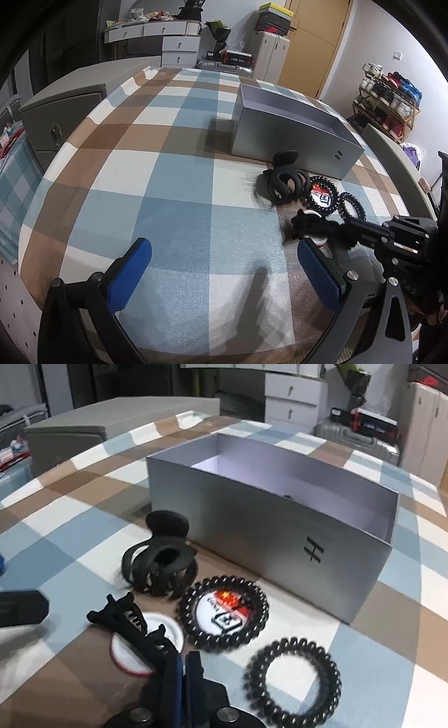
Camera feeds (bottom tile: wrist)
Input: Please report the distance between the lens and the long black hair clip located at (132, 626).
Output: 13.7 cm
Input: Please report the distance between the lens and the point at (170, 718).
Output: 7.1 cm
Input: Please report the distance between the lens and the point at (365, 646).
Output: 14.9 cm
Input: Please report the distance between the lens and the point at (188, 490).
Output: 19.4 cm
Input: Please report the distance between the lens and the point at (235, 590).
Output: 16.8 cm
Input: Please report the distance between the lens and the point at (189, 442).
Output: 23.5 cm
